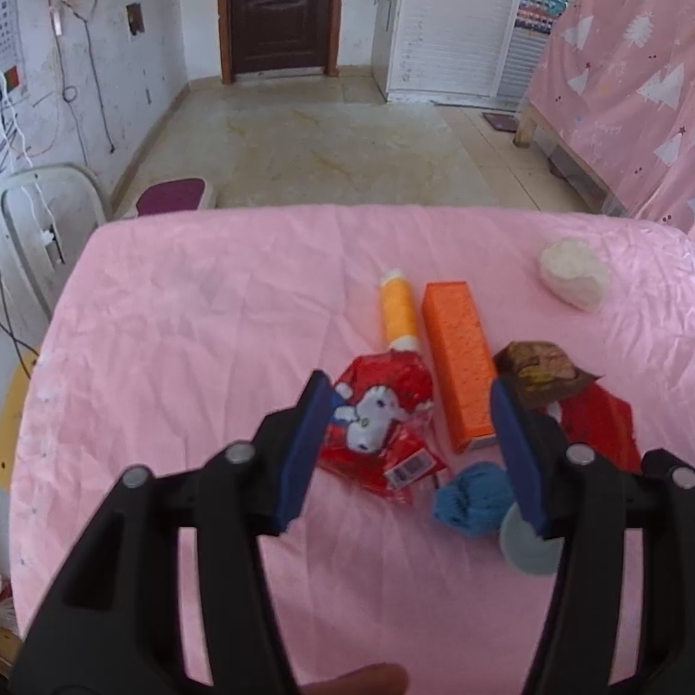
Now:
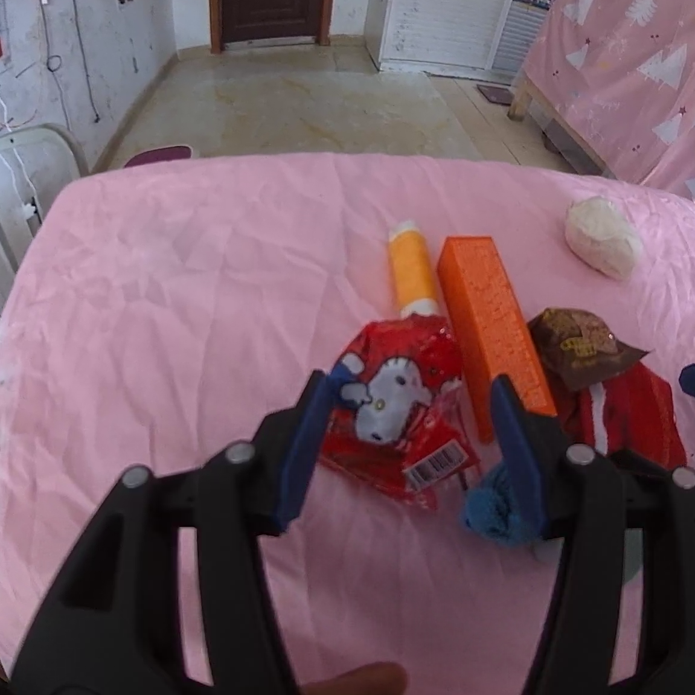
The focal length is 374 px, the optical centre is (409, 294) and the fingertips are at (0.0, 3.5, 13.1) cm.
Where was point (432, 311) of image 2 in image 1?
[410, 346]
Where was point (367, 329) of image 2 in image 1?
[355, 363]
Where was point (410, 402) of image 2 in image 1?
[389, 420]
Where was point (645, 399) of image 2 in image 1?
[602, 417]
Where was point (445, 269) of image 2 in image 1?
[427, 309]
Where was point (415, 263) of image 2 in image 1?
[401, 305]
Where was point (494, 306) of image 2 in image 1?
[465, 341]
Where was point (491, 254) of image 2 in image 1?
[465, 296]
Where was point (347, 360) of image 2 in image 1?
[339, 387]
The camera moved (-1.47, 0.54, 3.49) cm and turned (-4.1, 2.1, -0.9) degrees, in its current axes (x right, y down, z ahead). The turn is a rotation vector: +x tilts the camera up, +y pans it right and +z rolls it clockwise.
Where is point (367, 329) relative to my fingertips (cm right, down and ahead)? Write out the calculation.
Same point in image 1: (355, 363)
Lens distortion: small
Corrected for the turn = (355, 363) rotated by (4.1, -2.1, 0.9) degrees = (341, 335)
Parallax in x = 341 - 367 = -26 px
Pixels from centre = 341 - 409 = -68 px
Depth = (focal length × move right - pixels from centre × move ahead) / parallax = (374 × (-1.47) - (-68) × 3.49) / (-26) = (-549.78 - (-237.32)) / (-26) = -312.46 / (-26) = 12.0 cm
Right of the camera = (x - centre x) × depth / focal length = (367 - 409) × 12.0 / 374 = -1.3 cm
Down from the camera = (y - centre y) × depth / focal length = (329 - 294) × 12.0 / 374 = 1.1 cm
Offset = (right, down, depth) - fingertips = (-1.3, 1.1, 12.0) - (0.0, 3.5, 13.1) = (-1.3, -2.4, -1.1) cm
Would the fingertips close on that exact spot? no
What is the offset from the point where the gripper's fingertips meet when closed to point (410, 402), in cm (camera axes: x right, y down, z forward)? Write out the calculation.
Same point in image 1: (389, 420)
Lens distortion: small
Corrected for the turn = (389, 420) rotated by (4.1, -2.1, 0.9) degrees = (374, 391)
Parallax in x = 374 - 410 = -36 px
Pixels from centre = 374 - 409 = -35 px
Depth = (focal length × move right - pixels from centre × move ahead) / parallax = (374 × (-1.47) - (-35) × 3.49) / (-36) = (-549.78 - (-122.15)) / (-36) = -427.63 / (-36) = 11.9 cm
Right of the camera = (x - centre x) × depth / focal length = (410 - 409) × 11.9 / 374 = 0.0 cm
Down from the camera = (y - centre y) × depth / focal length = (402 - 294) × 11.9 / 374 = 3.4 cm
Offset = (right, down, depth) - fingertips = (0.0, 3.4, 11.9) - (0.0, 3.5, 13.1) = (0.0, -0.1, -1.2) cm
Would the fingertips close on that exact spot? yes
